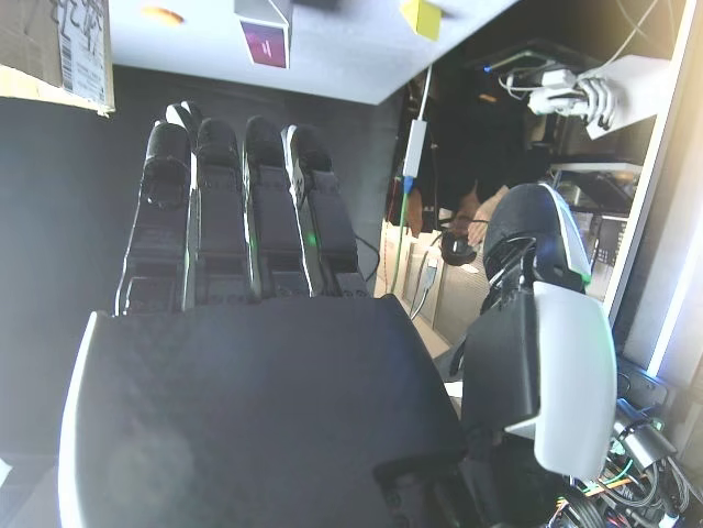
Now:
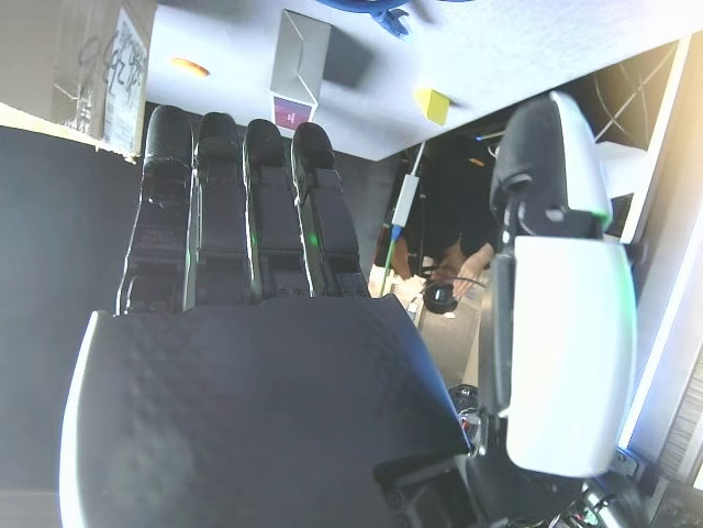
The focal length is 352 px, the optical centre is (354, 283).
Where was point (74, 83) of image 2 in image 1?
[15, 19]
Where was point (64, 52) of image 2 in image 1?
out of view
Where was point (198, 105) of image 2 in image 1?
[182, 62]
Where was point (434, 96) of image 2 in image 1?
[422, 6]
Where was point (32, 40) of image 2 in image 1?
out of view
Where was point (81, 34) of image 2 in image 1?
out of view
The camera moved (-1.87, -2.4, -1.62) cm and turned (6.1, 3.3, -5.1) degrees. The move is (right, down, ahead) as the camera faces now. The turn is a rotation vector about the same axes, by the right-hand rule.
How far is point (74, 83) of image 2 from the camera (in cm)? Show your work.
Match in image 1: (15, 19)
Lens distortion: too large to triangulate
Depth: about 19.4 cm
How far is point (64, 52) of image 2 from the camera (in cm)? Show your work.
Match in image 1: out of view, so can't triangulate
Depth: about 17.9 cm
